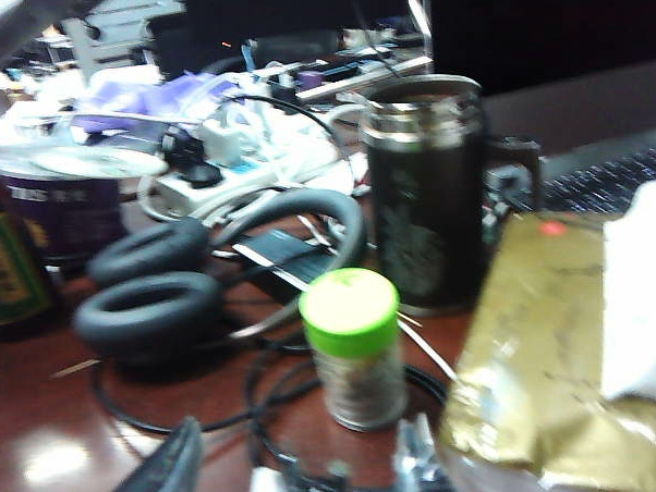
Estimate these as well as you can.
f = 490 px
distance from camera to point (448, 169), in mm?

302 mm.

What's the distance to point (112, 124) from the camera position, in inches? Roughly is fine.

About 31 in from the camera.

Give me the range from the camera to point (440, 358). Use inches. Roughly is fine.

Depth: 13 in.

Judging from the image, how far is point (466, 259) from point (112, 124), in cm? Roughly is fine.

65 cm or so.

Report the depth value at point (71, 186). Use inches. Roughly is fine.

Depth: 18 in.

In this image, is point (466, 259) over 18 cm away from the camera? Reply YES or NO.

YES

